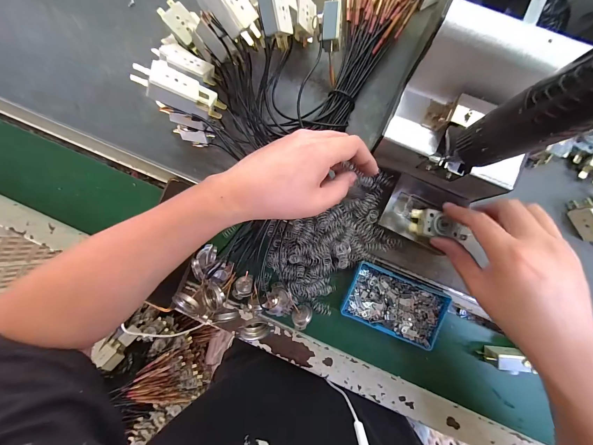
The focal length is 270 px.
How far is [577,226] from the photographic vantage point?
11.83 inches

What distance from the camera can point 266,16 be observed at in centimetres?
24.6

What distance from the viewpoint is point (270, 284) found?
34.7 cm

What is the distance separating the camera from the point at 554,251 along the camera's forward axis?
20.3 centimetres

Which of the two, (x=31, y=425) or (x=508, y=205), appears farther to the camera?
(x=508, y=205)

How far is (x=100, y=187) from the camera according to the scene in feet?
1.295

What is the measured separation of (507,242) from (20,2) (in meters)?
0.666

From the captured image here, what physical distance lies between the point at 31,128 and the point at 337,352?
0.548 m

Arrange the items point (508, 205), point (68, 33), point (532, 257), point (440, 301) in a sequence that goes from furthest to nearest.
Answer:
point (68, 33) > point (440, 301) > point (508, 205) > point (532, 257)

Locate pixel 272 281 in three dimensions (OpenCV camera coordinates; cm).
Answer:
(-3.1, 7.6, 34.7)

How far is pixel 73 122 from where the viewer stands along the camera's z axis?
0.348 metres

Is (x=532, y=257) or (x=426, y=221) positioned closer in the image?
(x=532, y=257)

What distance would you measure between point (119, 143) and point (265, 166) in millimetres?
254

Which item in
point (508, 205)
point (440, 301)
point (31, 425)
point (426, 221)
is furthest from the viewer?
point (440, 301)

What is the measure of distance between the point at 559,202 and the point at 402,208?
0.186 m

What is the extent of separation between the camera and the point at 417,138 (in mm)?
249

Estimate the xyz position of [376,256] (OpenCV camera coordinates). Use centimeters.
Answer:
(9.6, 4.1, 32.2)

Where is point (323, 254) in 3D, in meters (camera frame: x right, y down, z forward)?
(0.033, 0.038, 0.325)

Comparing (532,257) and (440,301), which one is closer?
(532,257)

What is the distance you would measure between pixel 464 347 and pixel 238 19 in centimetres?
42.9

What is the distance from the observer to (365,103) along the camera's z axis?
0.340m

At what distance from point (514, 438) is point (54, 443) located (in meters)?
0.458

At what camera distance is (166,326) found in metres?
0.598
